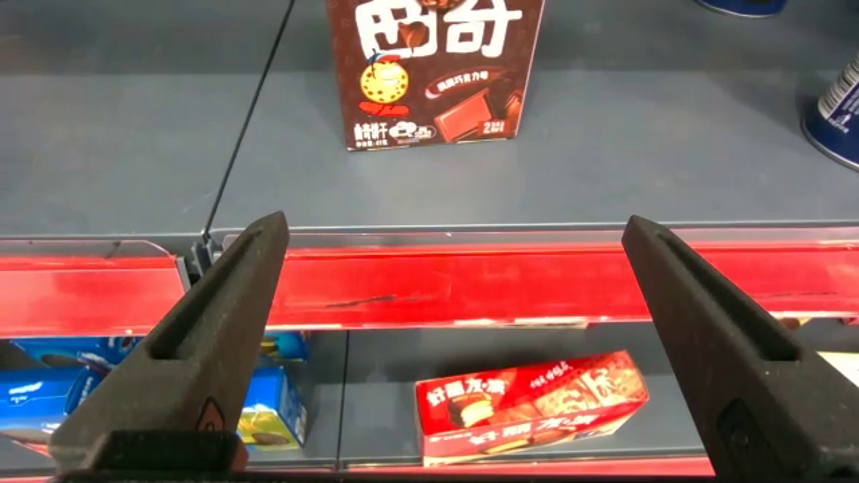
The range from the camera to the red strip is 21.2 centimetres.
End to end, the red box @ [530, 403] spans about 24.5 centimetres.
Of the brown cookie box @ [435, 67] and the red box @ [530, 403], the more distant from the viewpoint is the red box.
